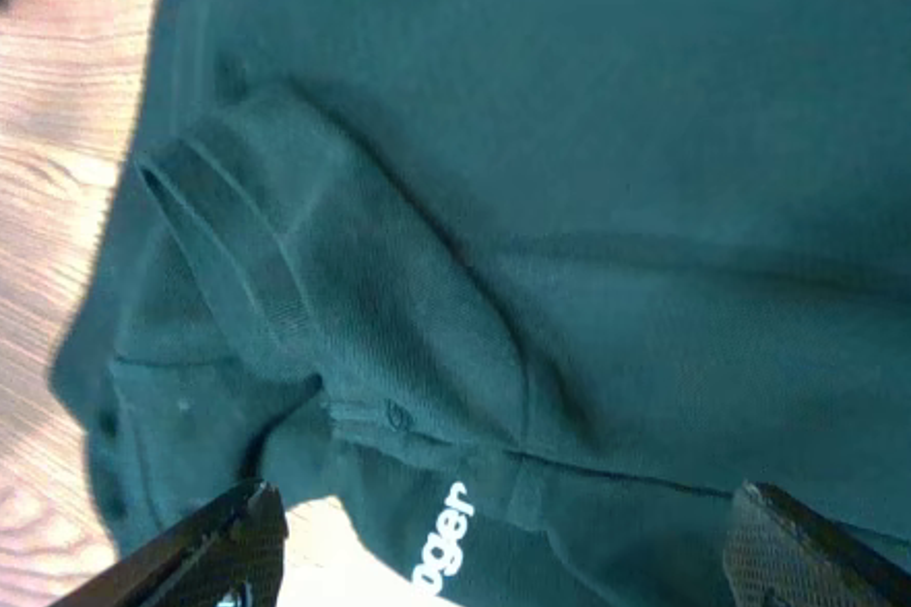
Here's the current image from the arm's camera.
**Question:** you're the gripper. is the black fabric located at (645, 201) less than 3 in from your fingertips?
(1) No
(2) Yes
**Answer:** (1)

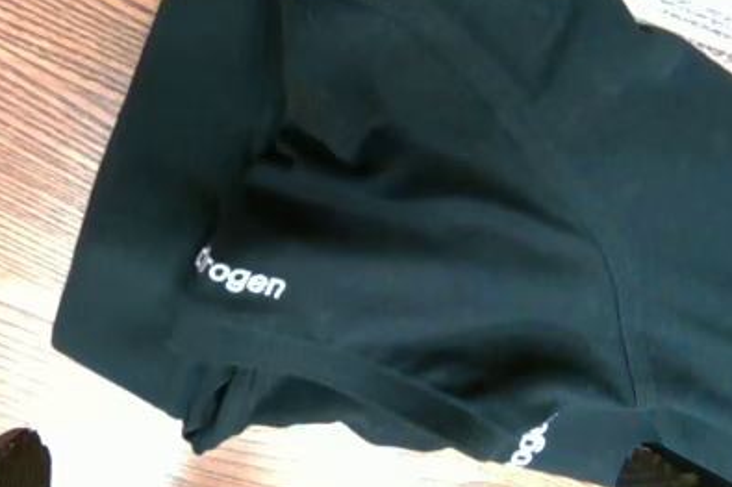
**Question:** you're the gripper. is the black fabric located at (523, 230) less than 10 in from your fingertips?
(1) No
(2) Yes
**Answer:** (2)

